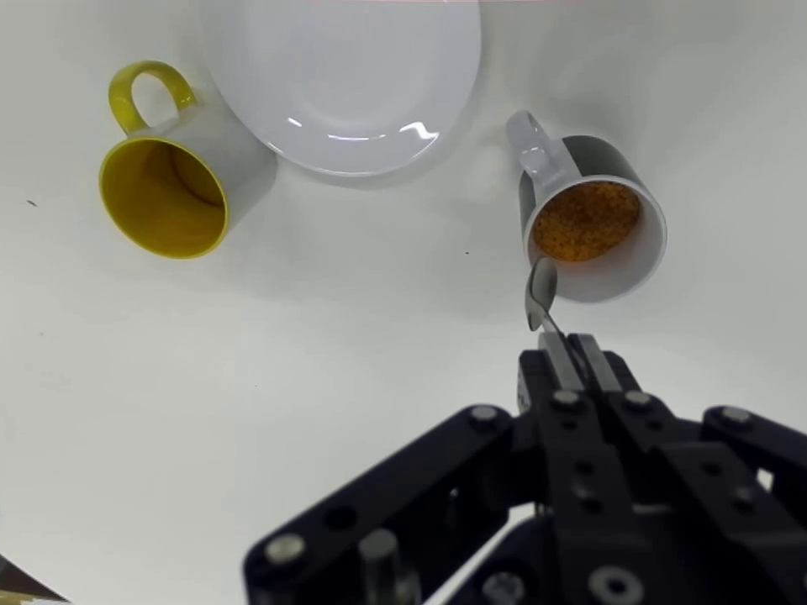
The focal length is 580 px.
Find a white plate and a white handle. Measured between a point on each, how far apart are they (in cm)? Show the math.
White plate: at (345, 74), depth ≈ 40.8 cm
White handle: at (543, 156), depth ≈ 35.3 cm
Gap in the image plane ≈ 15.0 cm
Depth gap = 40.8 − 35.3 = 5.5 cm
Total distance = √(gap in the image plane² + depth gap²) = √(15.0² + 5.5²) = 16.0 cm
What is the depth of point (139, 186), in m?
0.399
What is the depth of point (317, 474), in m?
0.626
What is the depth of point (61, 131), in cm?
44.5
